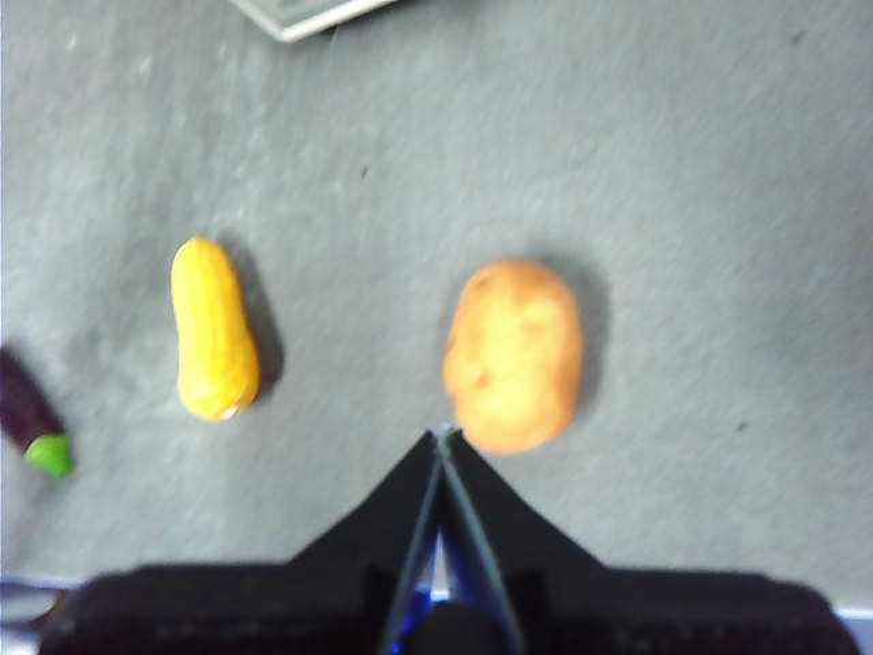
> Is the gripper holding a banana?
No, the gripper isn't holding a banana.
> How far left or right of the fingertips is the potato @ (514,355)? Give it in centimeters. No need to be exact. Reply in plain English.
3 centimetres right, more or less.
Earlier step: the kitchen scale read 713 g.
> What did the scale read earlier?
The scale read 713 g.
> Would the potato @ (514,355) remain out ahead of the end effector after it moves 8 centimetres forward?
yes
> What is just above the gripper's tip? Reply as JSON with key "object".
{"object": "potato"}
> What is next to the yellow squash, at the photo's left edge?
A dark purple eggplant with a green end is next to the yellow squash.
